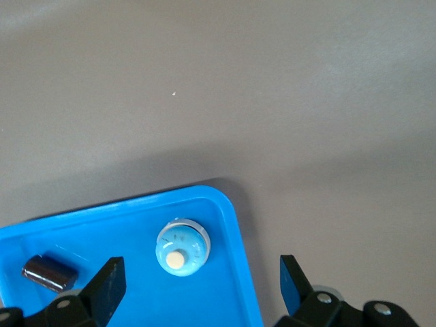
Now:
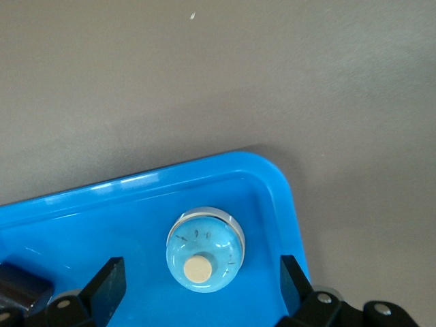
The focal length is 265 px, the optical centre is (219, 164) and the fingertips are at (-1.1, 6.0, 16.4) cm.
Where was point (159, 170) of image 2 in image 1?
[151, 196]
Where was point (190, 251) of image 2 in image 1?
[171, 248]
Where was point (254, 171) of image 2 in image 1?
[211, 198]
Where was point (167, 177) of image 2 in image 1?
[157, 200]
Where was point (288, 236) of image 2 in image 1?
[234, 240]
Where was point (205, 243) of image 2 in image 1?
[180, 243]
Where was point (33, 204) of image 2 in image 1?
[64, 217]
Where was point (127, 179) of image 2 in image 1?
[129, 201]
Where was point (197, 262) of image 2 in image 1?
[174, 255]
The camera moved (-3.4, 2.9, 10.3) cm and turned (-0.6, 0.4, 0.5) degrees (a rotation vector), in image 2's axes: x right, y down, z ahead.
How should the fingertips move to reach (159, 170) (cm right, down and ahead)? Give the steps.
Match in image 1: (151, 196)
Lens distortion: small
Corrected for the turn = (151, 196) rotated by (0.6, -0.4, -0.5) degrees = (149, 194)
Parallax in y = 194 − 170 = 24 px
Pixels from centre = 194 − 164 = 30 px
Depth = (focal length × move down − pixels from centre × move ahead) / parallax = (265 × 2.9 − 30 × 10.3) / 24 = (768.5 − 309) / 24 = 459.5 / 24 = 19.1 cm
Right of the camera = (x − centre x) × depth / focal length = (159 − 219) × 19.1 / 265 = -4.3 cm
Down from the camera = (y − centre y) × depth / focal length = (170 − 164) × 19.1 / 265 = 0.4 cm
From the fingertips = (right, down, depth) − fingertips = (-4.3, 0.4, 19.1) − (-1.1, 6.0, 16.4) = (-3.2, -5.6, 2.7) cm
Between the fingers? no
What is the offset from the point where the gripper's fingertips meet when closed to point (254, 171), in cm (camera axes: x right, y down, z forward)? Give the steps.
Match in image 1: (211, 198)
Lens distortion: small
Corrected for the turn = (211, 198) rotated by (0.6, -0.4, -0.5) degrees = (209, 195)
Parallax in x = 209 − 254 = -45 px
Pixels from centre = 209 − 219 = -10 px
Depth = (focal length × move right − pixels from centre × move ahead) / parallax = (265 × (-3.4) − (-10) × 10.3) / (-45) = (-901 − (-103)) / (-45) = -798 / (-45) = 17.7 cm
Right of the camera = (x − centre x) × depth / focal length = (254 − 219) × 17.7 / 265 = 2.3 cm
Down from the camera = (y − centre y) × depth / focal length = (171 − 164) × 17.7 / 265 = 0.5 cm
From the fingertips = (right, down, depth) − fingertips = (2.3, 0.5, 17.7) − (-1.1, 6.0, 16.4) = (3.4, -5.5, 1.3) cm
Between the fingers? no
